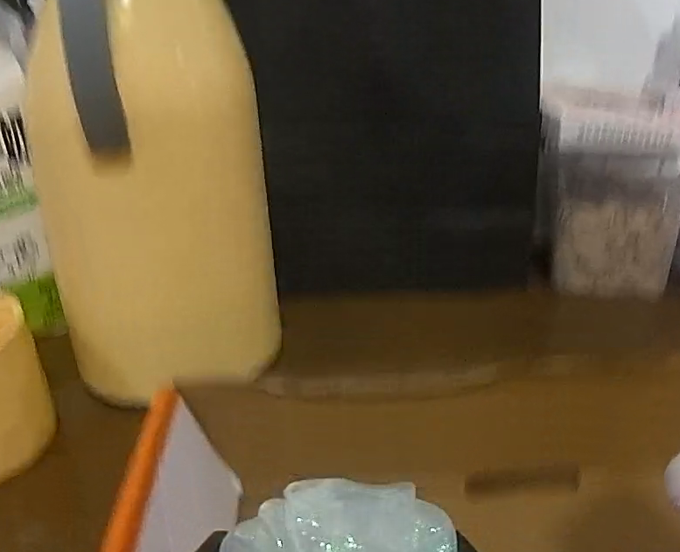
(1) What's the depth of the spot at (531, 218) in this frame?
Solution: roughly 48 cm
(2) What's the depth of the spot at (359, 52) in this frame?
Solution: roughly 45 cm
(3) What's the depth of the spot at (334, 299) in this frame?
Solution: roughly 51 cm
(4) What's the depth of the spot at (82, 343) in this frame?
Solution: roughly 38 cm
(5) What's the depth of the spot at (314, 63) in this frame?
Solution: roughly 46 cm
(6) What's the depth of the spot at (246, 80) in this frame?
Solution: roughly 37 cm
